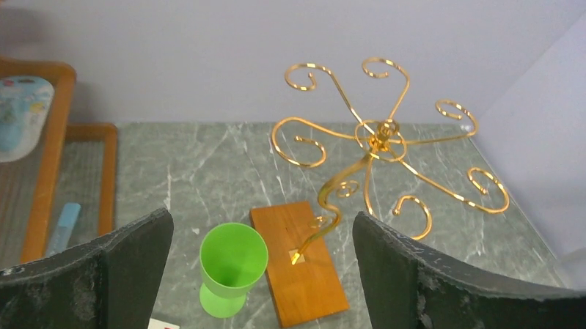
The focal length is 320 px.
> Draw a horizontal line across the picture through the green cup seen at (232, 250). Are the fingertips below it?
No.
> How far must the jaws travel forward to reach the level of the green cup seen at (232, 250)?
Still 11.6cm.
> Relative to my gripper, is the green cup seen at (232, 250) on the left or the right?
I'd say left.
